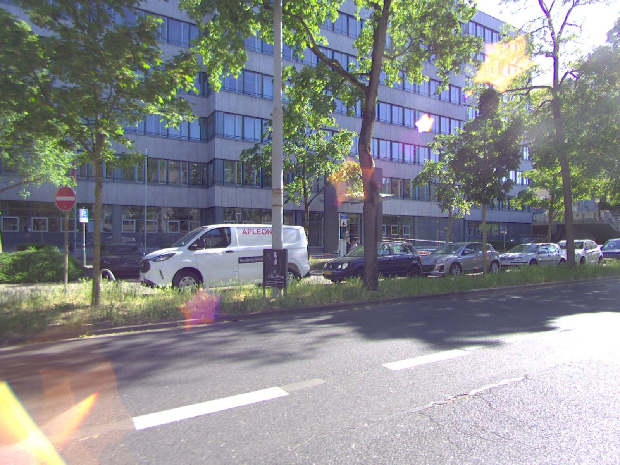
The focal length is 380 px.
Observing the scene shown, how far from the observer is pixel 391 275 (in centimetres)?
1242

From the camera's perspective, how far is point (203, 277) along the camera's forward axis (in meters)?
10.2

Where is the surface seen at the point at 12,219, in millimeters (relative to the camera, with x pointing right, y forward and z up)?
(-21055, 26199, 907)

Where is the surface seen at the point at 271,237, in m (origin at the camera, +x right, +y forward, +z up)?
(-0.97, 9.40, -0.13)

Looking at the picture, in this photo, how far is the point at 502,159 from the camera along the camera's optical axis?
13612 millimetres

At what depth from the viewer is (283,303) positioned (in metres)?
8.65

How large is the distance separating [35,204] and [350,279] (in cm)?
3135

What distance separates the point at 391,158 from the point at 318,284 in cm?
3352

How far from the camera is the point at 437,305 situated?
9334mm

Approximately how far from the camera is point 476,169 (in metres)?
13.8

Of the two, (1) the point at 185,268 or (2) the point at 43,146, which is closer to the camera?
(1) the point at 185,268

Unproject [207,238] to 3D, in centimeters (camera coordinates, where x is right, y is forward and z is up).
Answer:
(-326, 1206, -18)

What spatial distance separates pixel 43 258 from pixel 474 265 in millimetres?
18056

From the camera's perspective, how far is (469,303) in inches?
383

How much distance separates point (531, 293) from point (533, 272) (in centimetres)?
356

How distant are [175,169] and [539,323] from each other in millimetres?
35083

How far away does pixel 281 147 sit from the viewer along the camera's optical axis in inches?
378

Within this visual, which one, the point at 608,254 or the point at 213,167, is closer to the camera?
the point at 608,254

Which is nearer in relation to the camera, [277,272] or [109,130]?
[109,130]

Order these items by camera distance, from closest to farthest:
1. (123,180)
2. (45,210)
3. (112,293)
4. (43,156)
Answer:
(112,293)
(43,156)
(123,180)
(45,210)

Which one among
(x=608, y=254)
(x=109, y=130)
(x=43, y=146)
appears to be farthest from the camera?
(x=608, y=254)

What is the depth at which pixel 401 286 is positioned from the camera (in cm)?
1121

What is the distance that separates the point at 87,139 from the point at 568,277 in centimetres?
1697
